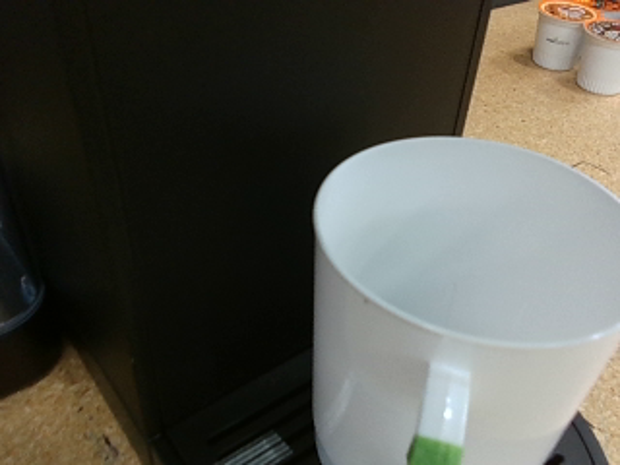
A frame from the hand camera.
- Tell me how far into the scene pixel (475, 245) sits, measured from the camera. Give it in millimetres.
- approx. 165 mm
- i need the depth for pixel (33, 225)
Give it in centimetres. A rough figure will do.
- approx. 19 cm
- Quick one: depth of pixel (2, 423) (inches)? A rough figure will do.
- approx. 8 in
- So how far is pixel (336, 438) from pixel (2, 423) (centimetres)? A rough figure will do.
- approx. 13 cm
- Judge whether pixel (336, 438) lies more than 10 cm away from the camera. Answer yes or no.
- yes
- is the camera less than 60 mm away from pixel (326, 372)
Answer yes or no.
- no
